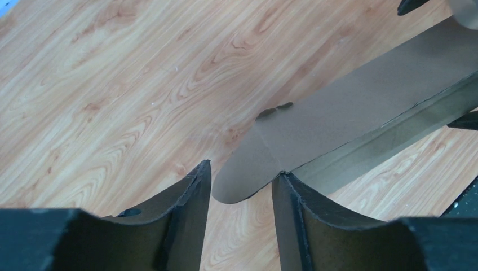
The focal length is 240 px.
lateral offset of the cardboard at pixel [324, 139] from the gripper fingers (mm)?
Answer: 49 mm right
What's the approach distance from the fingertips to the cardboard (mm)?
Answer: About 8 mm
